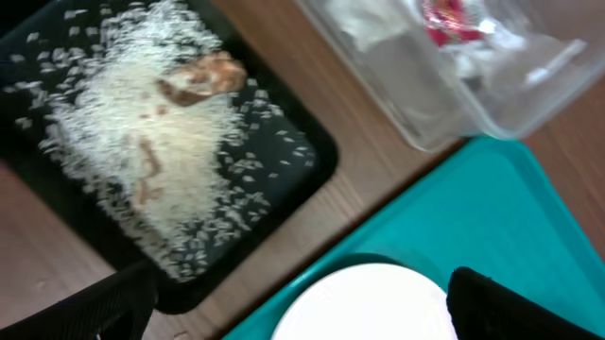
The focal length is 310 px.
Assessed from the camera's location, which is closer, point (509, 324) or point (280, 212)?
point (509, 324)

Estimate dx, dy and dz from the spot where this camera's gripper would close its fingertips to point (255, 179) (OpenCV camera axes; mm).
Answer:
(-41, -26, 176)

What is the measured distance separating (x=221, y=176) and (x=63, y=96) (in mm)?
142

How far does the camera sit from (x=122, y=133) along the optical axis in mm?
254

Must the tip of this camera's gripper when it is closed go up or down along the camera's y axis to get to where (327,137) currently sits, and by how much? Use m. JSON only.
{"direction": "up", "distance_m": 0.061}

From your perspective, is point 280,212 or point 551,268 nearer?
point 280,212

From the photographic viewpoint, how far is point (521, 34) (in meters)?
0.296

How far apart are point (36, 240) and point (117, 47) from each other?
17.1 centimetres

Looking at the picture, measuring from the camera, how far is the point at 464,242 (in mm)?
302

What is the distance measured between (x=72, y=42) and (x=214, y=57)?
0.117 metres

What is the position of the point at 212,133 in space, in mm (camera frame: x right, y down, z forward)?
(-79, -33, 266)

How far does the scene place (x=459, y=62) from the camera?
0.902ft

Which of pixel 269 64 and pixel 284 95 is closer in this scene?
pixel 284 95

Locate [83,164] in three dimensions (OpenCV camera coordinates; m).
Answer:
(-0.180, -0.005, 0.249)

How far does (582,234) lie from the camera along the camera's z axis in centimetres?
30.5

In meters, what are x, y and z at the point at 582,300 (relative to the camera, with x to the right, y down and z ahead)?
(0.293, 0.136, 0.320)

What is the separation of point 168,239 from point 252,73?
0.159 m

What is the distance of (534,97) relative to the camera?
21.5cm

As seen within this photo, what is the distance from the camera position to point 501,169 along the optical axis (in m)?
0.308

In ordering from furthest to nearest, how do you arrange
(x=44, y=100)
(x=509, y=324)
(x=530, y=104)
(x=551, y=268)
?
(x=551, y=268), (x=44, y=100), (x=530, y=104), (x=509, y=324)

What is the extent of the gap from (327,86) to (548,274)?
0.980 ft

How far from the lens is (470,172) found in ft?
0.995

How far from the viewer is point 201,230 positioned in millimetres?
263

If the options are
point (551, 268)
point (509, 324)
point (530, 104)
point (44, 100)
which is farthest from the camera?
point (551, 268)

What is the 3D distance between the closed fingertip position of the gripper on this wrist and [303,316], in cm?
19.2

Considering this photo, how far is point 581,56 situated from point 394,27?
0.434ft

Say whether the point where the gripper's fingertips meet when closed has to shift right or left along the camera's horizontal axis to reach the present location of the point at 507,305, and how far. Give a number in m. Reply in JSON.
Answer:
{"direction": "right", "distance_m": 0.048}
